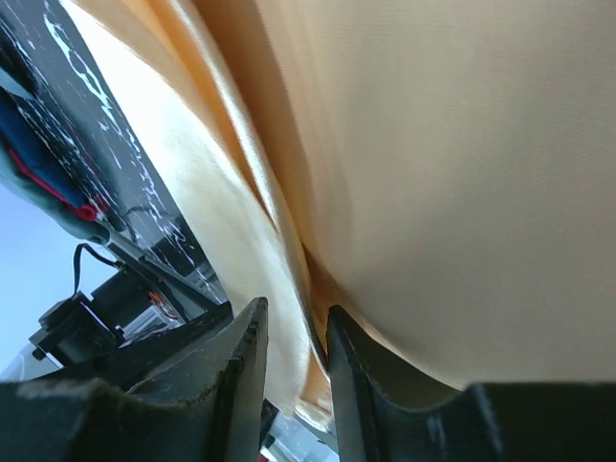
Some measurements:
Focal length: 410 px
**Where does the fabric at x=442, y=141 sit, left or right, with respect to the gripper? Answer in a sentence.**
Compared with the jaws, the fabric at x=442, y=141 is off to the right.

